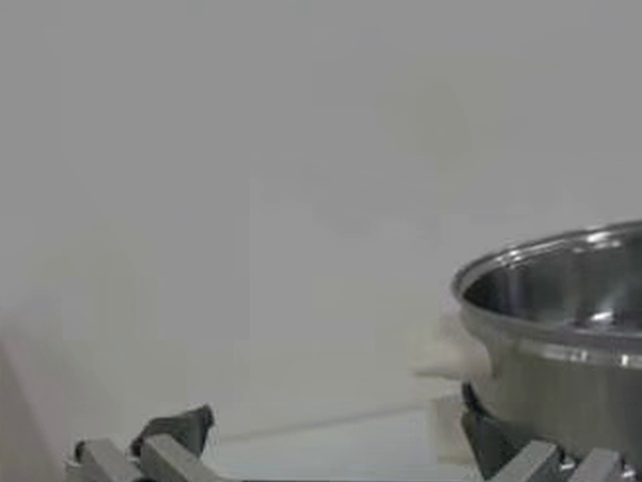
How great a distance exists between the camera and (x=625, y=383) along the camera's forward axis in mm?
292

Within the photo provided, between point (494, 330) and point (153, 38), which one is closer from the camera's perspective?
point (494, 330)

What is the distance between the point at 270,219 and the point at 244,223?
0.093 ft

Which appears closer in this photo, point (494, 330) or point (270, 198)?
point (494, 330)

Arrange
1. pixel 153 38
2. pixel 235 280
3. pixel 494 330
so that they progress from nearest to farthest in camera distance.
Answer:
pixel 494 330 → pixel 153 38 → pixel 235 280

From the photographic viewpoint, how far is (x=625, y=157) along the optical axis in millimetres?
705

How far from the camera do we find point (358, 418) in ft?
2.450

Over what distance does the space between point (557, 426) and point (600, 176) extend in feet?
1.517

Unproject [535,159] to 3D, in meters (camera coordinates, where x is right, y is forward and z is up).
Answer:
(0.233, 0.701, 0.088)

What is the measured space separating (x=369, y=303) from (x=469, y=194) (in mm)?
164

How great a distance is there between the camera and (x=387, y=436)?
693 mm

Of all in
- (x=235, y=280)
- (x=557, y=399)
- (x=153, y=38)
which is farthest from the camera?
(x=235, y=280)

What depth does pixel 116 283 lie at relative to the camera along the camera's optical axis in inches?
28.27

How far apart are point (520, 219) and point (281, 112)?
0.287m

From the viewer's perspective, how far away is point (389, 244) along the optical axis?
717 mm

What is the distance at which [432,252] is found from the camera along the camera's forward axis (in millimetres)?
721

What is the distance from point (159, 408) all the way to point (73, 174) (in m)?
0.288

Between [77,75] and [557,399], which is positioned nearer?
[557,399]

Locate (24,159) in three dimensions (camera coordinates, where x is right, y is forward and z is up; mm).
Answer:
(-317, 683, 87)

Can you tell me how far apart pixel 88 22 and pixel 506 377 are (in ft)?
1.774

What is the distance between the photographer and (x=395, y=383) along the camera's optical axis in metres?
0.752

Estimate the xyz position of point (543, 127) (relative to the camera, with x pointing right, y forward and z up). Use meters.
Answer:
(0.238, 0.694, 0.121)

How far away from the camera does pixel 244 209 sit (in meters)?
0.703
